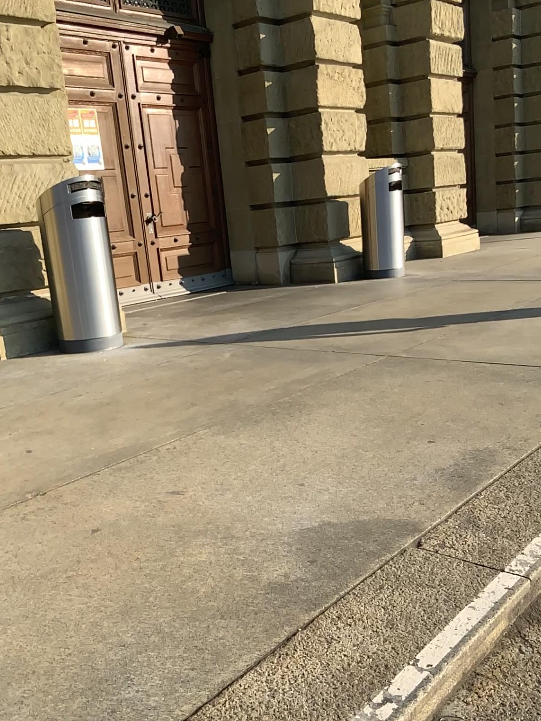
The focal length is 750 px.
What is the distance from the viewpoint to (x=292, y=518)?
2.40 m

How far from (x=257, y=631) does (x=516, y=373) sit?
248cm

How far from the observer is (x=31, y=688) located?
1621mm

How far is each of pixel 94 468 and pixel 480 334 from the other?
8.78 feet

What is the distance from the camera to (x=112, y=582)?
207cm

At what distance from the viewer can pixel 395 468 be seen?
2.73 meters

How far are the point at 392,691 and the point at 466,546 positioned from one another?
2.11ft

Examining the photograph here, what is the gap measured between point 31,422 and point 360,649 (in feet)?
8.04

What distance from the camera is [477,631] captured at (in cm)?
174

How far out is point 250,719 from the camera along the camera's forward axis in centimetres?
146

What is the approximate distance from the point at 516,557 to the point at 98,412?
7.67 feet

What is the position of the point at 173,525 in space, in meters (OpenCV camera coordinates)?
(-0.31, 0.53, 2.41)

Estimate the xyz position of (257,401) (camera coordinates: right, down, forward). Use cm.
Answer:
(-6, 20, 372)

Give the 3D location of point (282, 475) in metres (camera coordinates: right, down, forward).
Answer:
(0.04, 0.42, 2.76)

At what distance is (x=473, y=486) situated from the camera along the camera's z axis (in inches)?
98.6

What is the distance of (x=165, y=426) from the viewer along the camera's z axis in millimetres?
3454

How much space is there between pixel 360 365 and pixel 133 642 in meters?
2.70

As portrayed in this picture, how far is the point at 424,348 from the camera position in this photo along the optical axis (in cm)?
450
